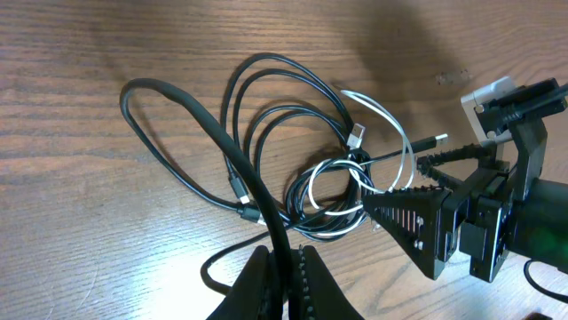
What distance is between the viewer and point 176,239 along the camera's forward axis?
0.257 metres

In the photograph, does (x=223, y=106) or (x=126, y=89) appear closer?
(x=126, y=89)

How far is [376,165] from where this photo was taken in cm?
35.7

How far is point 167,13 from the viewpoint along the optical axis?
0.836 feet

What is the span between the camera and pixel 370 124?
35.3cm

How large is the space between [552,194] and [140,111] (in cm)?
31.2

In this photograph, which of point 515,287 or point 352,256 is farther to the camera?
point 515,287

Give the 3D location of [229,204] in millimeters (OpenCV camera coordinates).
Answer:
(-54, 41, 275)

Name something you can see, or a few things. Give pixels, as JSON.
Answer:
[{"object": "thinner white cable", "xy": [406, 140]}]

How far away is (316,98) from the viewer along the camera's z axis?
12.61 inches

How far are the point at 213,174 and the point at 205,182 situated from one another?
0.010 metres

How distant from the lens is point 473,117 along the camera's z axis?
0.203 metres

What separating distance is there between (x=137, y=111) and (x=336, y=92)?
0.208 meters

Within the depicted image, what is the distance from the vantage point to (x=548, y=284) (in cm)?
53.0

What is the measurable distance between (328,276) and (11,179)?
0.253 m

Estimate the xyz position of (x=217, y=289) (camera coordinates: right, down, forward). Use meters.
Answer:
(-0.065, 0.122, 0.273)

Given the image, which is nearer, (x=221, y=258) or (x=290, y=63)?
(x=221, y=258)

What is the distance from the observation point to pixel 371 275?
35.3 centimetres
